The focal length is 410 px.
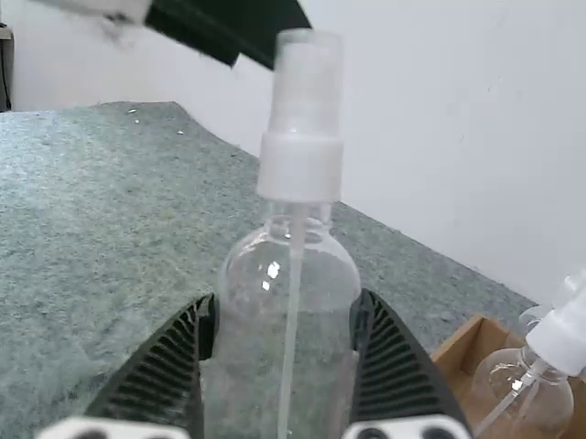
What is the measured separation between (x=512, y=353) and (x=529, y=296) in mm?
275

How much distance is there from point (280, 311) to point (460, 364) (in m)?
0.241

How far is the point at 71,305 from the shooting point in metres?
0.285

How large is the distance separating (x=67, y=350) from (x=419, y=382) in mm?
239

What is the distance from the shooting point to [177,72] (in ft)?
2.233

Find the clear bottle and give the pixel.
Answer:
[288, 302]

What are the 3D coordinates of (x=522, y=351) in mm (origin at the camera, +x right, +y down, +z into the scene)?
(98, 59, 185)

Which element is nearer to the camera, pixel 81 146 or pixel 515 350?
pixel 515 350

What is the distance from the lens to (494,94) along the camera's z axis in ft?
1.317

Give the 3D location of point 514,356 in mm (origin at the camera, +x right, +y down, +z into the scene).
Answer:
(98, 62, 190)

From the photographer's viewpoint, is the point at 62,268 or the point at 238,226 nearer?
the point at 62,268

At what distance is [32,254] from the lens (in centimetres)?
32.2

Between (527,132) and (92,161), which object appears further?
(92,161)

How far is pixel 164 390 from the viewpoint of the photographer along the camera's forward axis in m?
0.084

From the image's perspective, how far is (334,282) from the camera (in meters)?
0.116

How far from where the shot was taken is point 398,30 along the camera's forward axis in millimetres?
442

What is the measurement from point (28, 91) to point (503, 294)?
3.839ft

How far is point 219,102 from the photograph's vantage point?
639 millimetres
